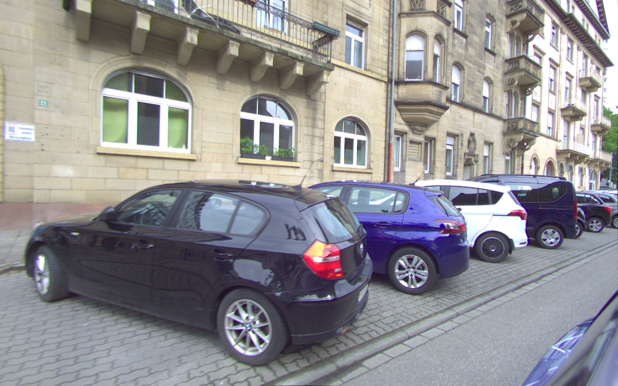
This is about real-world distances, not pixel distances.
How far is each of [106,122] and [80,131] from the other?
0.75m

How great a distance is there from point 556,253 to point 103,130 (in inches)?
428

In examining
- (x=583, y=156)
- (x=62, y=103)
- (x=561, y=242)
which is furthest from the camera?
(x=583, y=156)

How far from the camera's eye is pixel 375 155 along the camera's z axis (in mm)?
13027

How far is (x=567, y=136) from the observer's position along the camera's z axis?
29212 mm

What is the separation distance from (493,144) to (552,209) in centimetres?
1302

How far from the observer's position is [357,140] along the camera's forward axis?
42.5ft

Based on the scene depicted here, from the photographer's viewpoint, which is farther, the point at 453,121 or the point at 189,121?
the point at 453,121

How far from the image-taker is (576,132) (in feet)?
97.6

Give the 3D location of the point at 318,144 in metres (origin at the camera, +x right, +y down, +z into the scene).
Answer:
(0.45, -1.43, 10.69)

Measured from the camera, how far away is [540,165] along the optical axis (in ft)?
79.4

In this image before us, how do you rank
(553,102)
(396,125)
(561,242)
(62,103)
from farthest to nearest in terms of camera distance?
(553,102) → (396,125) → (561,242) → (62,103)

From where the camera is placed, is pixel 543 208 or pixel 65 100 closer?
pixel 65 100

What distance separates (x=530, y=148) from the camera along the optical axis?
2289 centimetres

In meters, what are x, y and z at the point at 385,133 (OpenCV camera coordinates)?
(3.35, -2.22, 13.29)

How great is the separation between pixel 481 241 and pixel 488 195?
0.91 m

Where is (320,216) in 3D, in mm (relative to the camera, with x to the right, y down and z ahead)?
(172, 300, 3611)

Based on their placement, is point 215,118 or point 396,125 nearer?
point 215,118

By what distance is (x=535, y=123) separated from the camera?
2070cm

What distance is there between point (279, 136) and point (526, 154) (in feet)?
64.1

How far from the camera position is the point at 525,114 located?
72.8 feet

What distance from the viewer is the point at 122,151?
7197 mm

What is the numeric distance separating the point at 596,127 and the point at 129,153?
4341 centimetres
